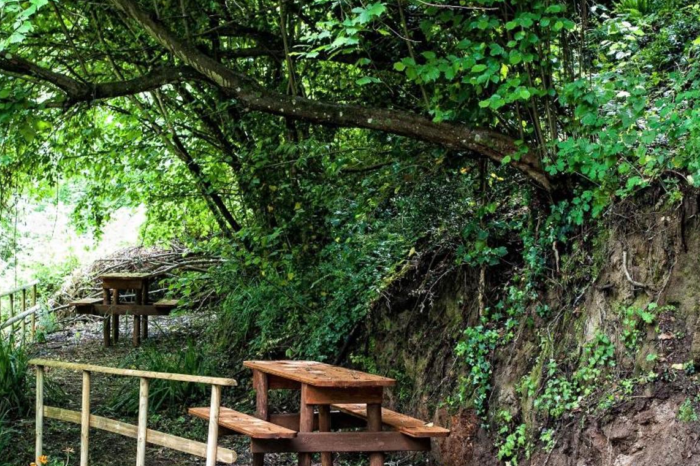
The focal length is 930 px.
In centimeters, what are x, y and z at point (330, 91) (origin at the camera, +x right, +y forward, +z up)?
(-19, 882, 133)

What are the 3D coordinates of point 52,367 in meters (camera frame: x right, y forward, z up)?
(-3.02, 9.13, -1.36)

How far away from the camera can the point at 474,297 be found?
757 cm

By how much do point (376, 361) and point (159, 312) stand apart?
14.7 feet

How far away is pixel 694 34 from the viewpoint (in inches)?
258

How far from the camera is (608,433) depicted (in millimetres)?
5867

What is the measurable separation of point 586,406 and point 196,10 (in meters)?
4.75

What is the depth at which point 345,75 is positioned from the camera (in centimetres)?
872

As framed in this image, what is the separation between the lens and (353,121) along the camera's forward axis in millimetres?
6801

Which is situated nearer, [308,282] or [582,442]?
[582,442]

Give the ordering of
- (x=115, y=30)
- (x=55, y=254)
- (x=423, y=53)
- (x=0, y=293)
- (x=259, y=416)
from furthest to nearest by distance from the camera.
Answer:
(x=55, y=254), (x=0, y=293), (x=115, y=30), (x=259, y=416), (x=423, y=53)

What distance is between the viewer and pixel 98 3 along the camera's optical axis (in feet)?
25.7

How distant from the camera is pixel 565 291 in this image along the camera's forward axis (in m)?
6.64

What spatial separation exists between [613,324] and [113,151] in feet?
22.3

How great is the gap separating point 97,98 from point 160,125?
3490mm

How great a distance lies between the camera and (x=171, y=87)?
10.2 meters

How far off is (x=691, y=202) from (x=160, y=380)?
571 centimetres

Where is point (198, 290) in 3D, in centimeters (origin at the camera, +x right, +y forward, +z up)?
(-203, 1231, -77)

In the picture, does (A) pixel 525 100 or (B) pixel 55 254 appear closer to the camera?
(A) pixel 525 100

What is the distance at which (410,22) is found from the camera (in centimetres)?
723

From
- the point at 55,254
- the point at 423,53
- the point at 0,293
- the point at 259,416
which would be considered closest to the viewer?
the point at 423,53

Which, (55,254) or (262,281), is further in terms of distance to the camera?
(55,254)

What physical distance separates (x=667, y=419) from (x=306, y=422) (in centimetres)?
238
